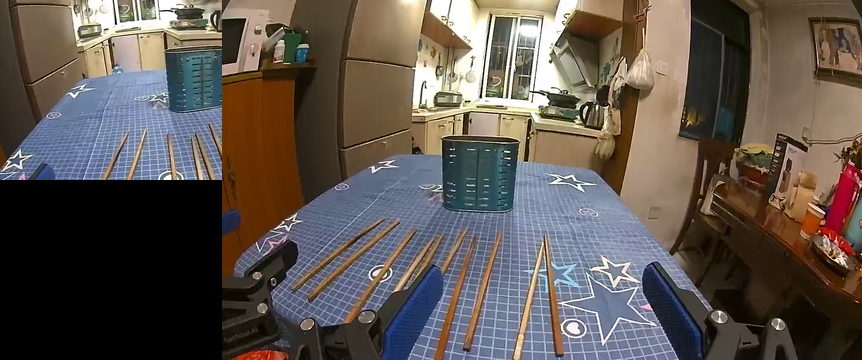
Q1. Depth of the tall fridge @ (31,3) from the viewer?
A1. 0.854 meters

Q2. What's the camera depth reading for the blue star-patterned tablecloth @ (88,121)?
A2. 0.507 meters

Q3. which one is more distant the point at (179,8) or the point at (159,8)
A3. The point at (159,8)

Q4. whats closer to the camera the point at (130,140) or the point at (141,171)
A4. The point at (141,171)

Q5. Estimate how far from the lens the teal slotted utensil holder @ (196,79) is.
A5. 0.435 meters

Q6. Order the point at (215,133) and the point at (70,72) by distance to the camera: which is closest?
A6. The point at (215,133)

